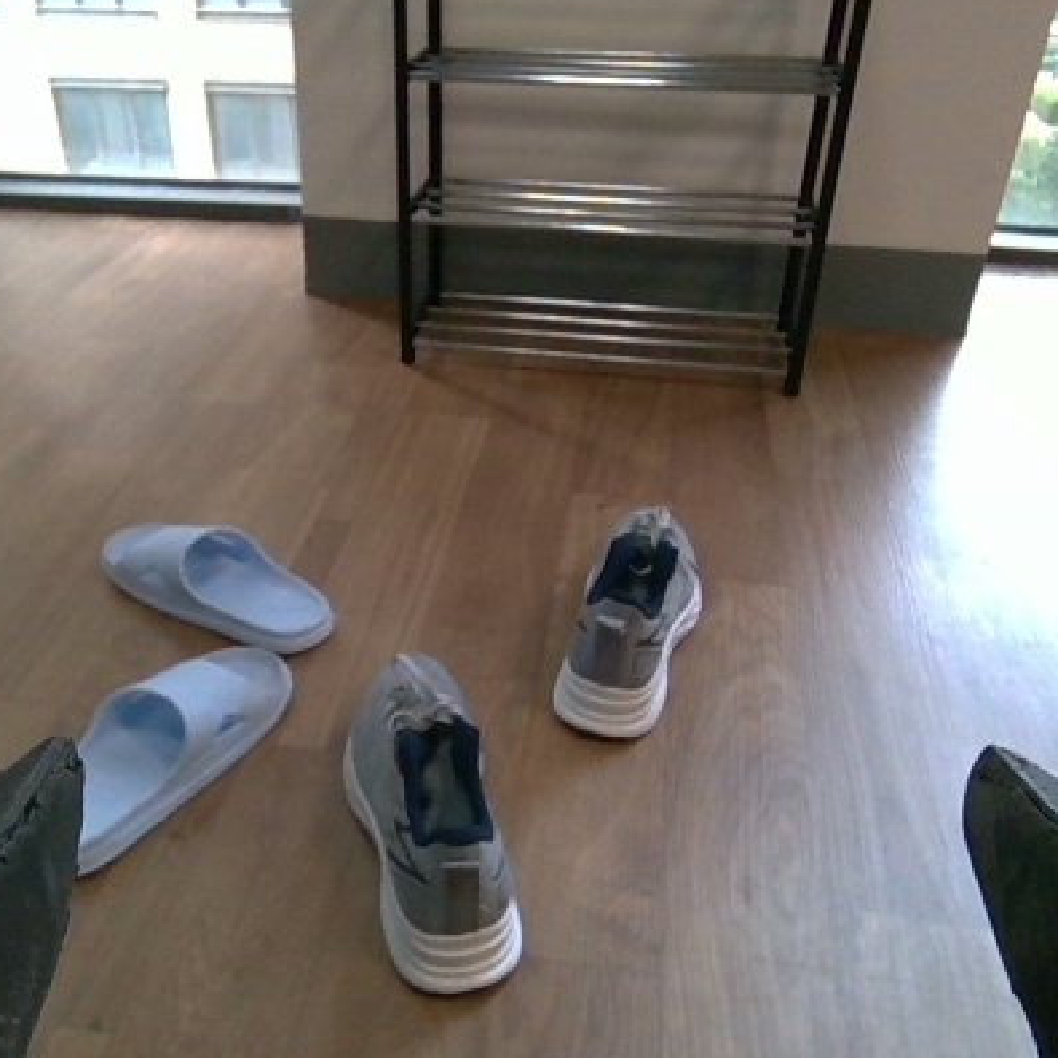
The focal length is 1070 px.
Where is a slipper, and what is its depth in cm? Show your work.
Location: (164, 735)
Edge pixels: (118, 689), (198, 789)
Size in pixels = √((198 − 118)² + (789 − 689)²) = 128 px
Physical size ≈ 9.6 cm
Distance = focal length × physical size ÷ size in pixels = 1070 × 9.6 ÷ 128 = 80.2 cm
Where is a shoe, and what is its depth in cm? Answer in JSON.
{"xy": [411, 764], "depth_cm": 66.6}
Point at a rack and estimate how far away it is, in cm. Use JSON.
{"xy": [660, 336], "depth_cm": 147.1}
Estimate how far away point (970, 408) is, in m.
1.30
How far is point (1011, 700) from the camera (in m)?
0.85
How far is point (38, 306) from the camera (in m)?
1.55
